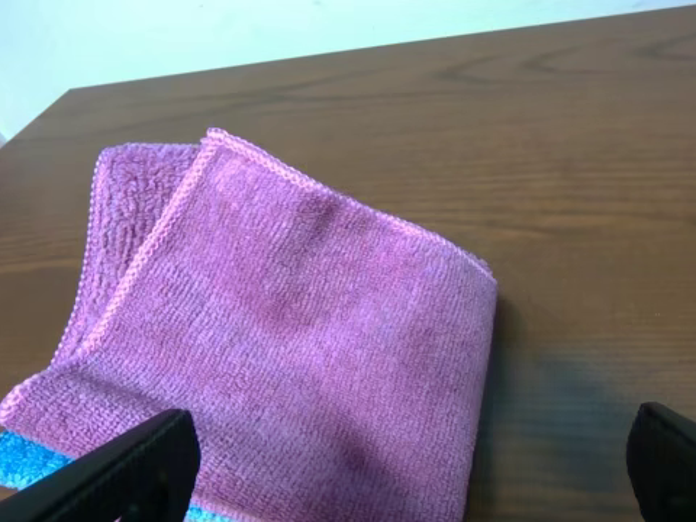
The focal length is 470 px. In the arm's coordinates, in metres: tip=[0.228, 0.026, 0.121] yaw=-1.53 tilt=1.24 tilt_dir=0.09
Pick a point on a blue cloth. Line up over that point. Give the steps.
Blue cloth: at (18, 463)
Going straight down, the gripper lands: below the picture
Gap right in the picture ≈ -0.149 m
Gap up in the picture ≈ 0.023 m
Picture right, in the arm's axes = (cos(yaw), sin(yaw)) = (cos(-1.53), sin(-1.53)) = (0.041, -0.999)
Picture up, in the arm's axes = (-sin(yaw), cos(yaw)) = (0.999, 0.041)
Move = gap right × picture right + gap up × picture up = -0.149 × (0.041, -0.999) + 0.023 × (0.999, 0.041) = (0.017, 0.150) m
Target = tip + move = (0.228, 0.026) + (0.017, 0.150) = (0.245, 0.176) m
Length of the move = √(0.017² + 0.150²) = 0.151 m
Lined up before moving (within 0.02 m)? 0.151 ≥ 0.02, so no
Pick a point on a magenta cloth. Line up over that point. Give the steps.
Magenta cloth: at (282, 313)
Going straight down, the gripper lands: below the picture
Gap right in the picture ≈ -0.050 m
Gap up in the picture ≈ 0.065 m
Picture right, in the arm's axes = (cos(yaw), sin(yaw)) = (cos(-1.53), sin(-1.53)) = (0.041, -0.999)
Picture up, in the arm's axes = (-sin(yaw), cos(yaw)) = (0.999, 0.041)
Move = gap right × picture right + gap up × picture up = -0.050 × (0.041, -0.999) + 0.065 × (0.999, 0.041) = (0.063, 0.053) m
Target = tip + move = (0.228, 0.026) + (0.063, 0.053) = (0.291, 0.079) m
Length of the move = √(0.063² + 0.053²) = 0.082 m
Lined up before moving (within 0.02 m)? 0.082 ≥ 0.02, so no
